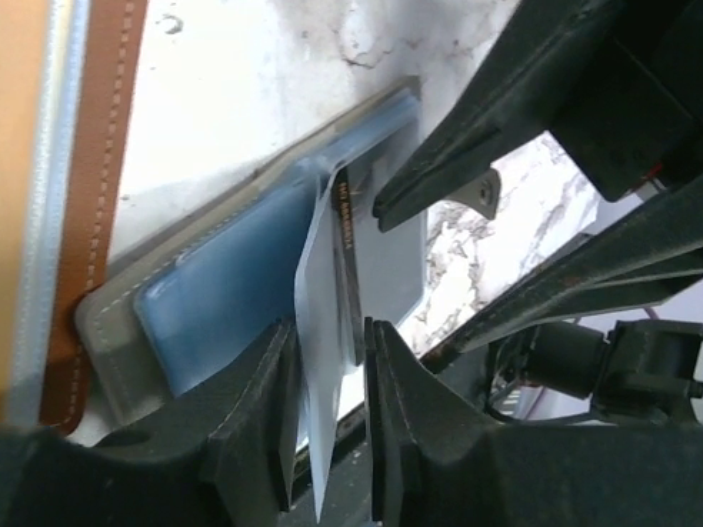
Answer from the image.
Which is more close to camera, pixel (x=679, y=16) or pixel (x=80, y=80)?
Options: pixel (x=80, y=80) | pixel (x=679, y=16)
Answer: pixel (x=80, y=80)
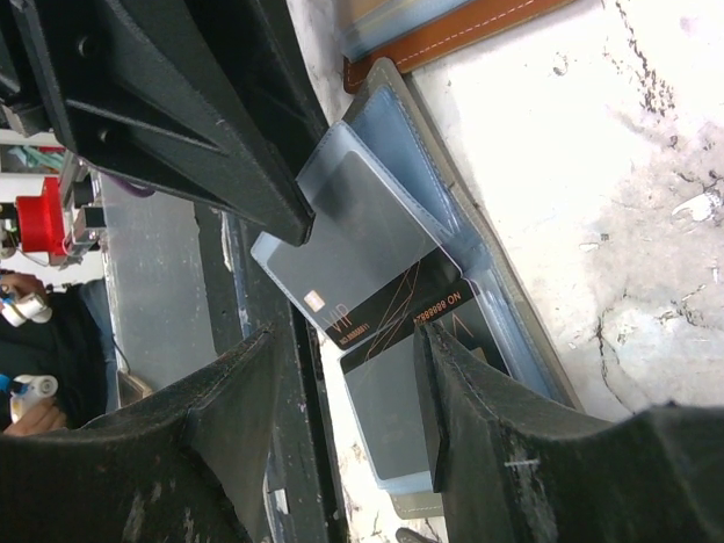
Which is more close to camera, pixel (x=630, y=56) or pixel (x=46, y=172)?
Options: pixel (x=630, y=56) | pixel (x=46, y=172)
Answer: pixel (x=630, y=56)
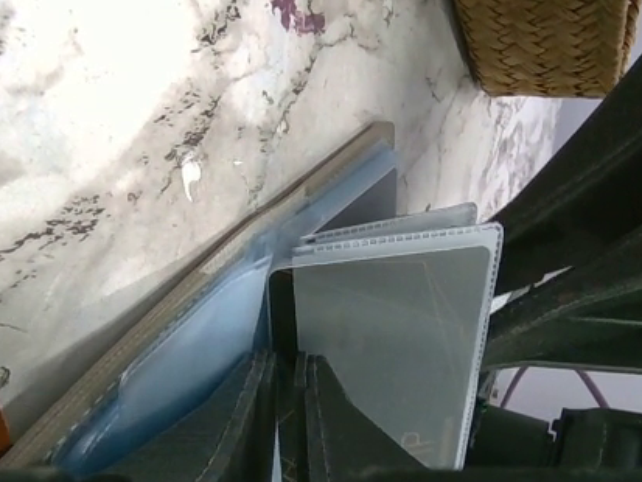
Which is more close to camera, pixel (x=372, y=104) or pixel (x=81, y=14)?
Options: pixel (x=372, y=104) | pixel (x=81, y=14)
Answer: pixel (x=81, y=14)
